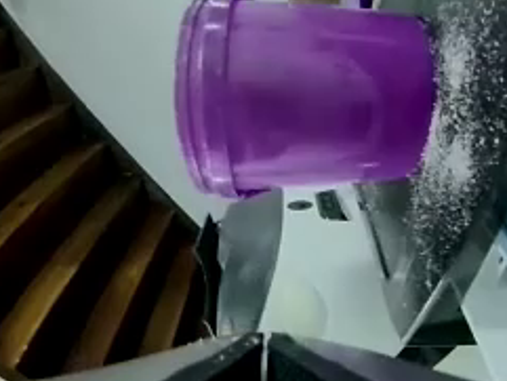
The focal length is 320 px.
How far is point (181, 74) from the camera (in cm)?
18.7
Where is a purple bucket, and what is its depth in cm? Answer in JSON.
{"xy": [293, 93], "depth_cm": 19.1}
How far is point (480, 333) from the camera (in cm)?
19.3
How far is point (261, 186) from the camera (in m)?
0.24
